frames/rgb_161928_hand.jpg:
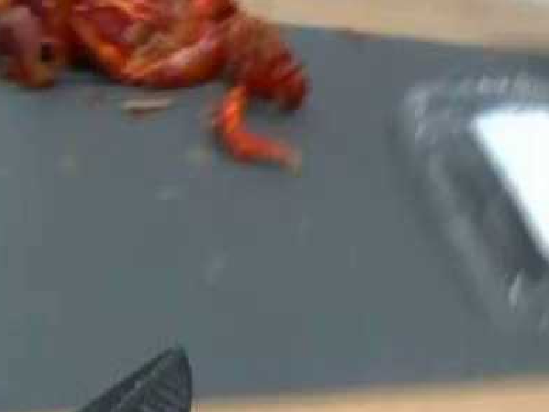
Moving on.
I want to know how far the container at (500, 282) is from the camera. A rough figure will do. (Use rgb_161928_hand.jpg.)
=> Depth: 28cm.
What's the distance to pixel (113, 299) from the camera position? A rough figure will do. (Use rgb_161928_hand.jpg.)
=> I'd estimate 26cm.
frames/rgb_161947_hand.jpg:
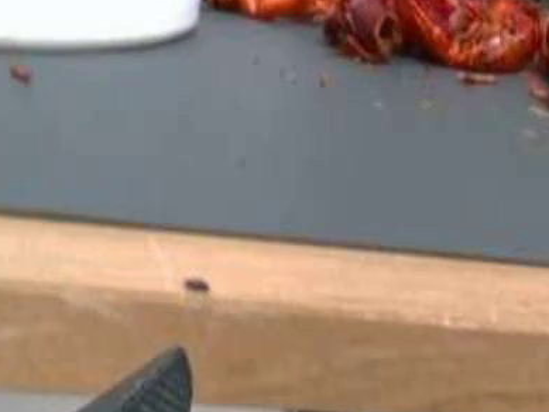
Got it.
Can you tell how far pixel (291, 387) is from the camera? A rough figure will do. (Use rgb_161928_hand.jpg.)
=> Depth: 23cm.
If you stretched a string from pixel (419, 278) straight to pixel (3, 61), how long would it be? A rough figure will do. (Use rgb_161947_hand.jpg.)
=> Looks like 23cm.
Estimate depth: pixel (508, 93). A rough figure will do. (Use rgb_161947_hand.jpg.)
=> Maybe 36cm.
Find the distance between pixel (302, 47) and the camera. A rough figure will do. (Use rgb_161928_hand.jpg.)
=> The camera is 53cm from pixel (302, 47).
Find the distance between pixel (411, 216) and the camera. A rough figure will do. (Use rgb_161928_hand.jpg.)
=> That's 33cm.
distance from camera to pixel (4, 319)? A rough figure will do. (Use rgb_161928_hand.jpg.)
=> That's 25cm.
